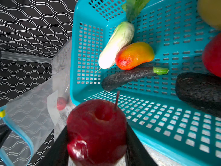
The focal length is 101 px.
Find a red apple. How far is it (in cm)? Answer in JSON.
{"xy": [94, 118], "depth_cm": 8.0}
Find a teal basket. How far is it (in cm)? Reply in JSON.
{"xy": [86, 48], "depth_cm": 30.5}
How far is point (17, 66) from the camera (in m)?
0.678
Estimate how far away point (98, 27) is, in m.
0.322
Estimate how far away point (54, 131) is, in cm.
65.7
